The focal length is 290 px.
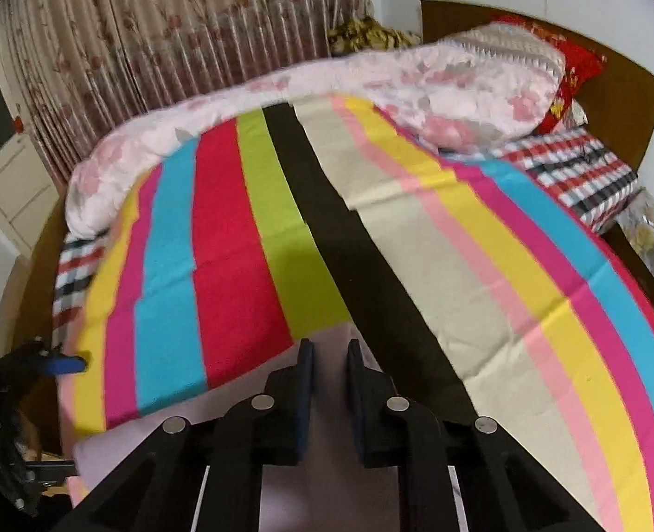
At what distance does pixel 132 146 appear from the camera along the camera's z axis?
1.948 feet

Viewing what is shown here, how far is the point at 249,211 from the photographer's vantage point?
25.9cm

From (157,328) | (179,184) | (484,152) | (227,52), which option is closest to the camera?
(157,328)

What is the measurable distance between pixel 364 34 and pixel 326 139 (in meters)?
1.63

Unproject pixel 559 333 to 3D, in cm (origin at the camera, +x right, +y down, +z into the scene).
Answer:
(17.6, 4.9, 16.1)

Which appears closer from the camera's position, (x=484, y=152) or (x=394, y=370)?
(x=394, y=370)

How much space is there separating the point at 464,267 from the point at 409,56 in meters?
1.26

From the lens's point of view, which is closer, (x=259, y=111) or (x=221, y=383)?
(x=221, y=383)

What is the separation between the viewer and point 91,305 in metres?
0.23

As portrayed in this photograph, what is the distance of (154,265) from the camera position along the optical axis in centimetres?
24.0

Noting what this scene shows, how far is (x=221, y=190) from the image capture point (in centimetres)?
28.5

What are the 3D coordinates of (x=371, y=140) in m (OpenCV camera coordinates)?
(0.055, -0.157, 0.333)

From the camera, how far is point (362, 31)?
133.4cm

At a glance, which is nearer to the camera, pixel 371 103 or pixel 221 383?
pixel 221 383

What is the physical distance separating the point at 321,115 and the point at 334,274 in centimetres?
26.6

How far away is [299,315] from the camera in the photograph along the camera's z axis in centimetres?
18.9

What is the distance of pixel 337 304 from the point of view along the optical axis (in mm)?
192

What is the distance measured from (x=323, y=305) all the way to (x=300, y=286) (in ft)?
0.08

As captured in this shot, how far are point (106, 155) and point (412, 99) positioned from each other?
0.89 m

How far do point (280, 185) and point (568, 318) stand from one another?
0.29 metres

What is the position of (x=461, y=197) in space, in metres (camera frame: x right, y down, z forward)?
(0.131, -0.068, 0.255)

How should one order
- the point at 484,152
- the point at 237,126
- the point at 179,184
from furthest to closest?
the point at 484,152 > the point at 237,126 > the point at 179,184

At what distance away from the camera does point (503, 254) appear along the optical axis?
0.21 metres
